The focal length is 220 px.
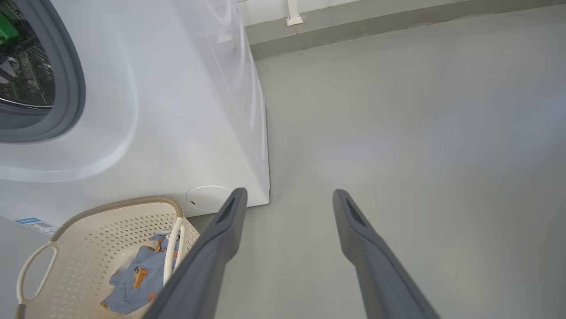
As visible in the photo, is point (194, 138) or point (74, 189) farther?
point (74, 189)

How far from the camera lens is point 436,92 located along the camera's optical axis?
0.612 m

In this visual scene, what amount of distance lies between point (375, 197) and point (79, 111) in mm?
523

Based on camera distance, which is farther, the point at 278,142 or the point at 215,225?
the point at 278,142

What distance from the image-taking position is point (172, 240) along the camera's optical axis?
32.1 centimetres

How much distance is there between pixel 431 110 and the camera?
57.4 cm

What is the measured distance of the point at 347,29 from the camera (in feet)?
2.897

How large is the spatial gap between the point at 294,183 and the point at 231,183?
0.167 m

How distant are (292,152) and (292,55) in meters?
0.540

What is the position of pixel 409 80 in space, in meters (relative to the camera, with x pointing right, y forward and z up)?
(0.393, 0.666, 0.249)

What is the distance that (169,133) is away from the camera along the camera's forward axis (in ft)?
0.995

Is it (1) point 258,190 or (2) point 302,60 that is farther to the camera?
(2) point 302,60

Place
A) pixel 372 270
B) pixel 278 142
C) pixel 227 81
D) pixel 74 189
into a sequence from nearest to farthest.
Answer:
1. pixel 372 270
2. pixel 227 81
3. pixel 74 189
4. pixel 278 142

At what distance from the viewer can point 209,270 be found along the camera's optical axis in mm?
62

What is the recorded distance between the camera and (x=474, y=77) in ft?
2.033

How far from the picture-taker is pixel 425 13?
85.6 centimetres

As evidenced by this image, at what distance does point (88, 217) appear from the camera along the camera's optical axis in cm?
41.8

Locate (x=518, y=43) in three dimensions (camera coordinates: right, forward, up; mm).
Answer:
(804, 686, 403)

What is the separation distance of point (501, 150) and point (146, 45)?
67.5 centimetres

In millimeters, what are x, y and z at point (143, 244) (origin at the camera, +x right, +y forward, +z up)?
(-327, 496, -195)

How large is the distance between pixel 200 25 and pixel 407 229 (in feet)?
1.513

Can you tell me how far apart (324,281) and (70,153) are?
18.85 inches

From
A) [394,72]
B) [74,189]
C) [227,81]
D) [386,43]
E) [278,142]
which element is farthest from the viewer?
[386,43]
